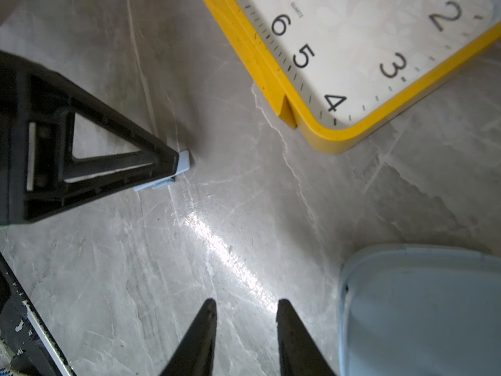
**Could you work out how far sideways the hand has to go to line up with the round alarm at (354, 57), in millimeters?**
right by 54 millimeters

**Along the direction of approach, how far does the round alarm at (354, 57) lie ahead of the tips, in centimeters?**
6.3 centimeters

